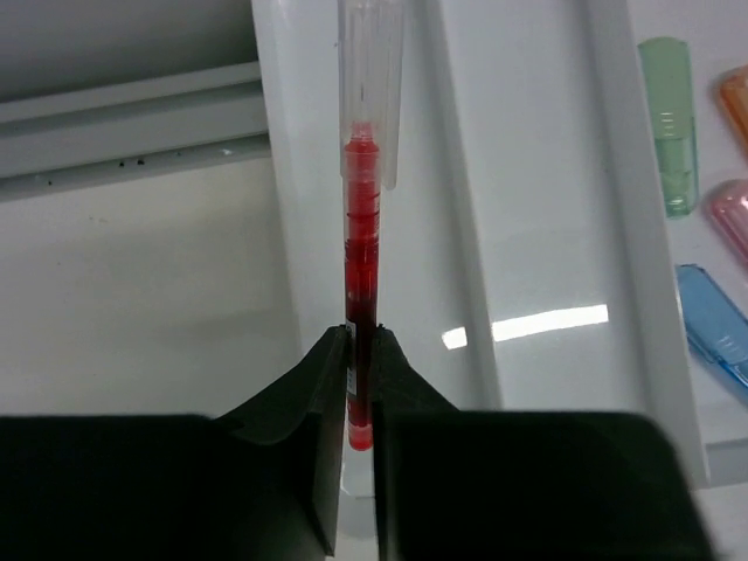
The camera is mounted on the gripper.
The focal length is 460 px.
To line the gripper up with the pink highlighter at x=728, y=203, it needs to move 17.5 cm right.
To line the gripper up with the red pen at x=369, y=23, it needs to move 0.4 cm right.
The approach depth from the fingertips to the pink highlighter at x=728, y=203 is about 8.4 cm.
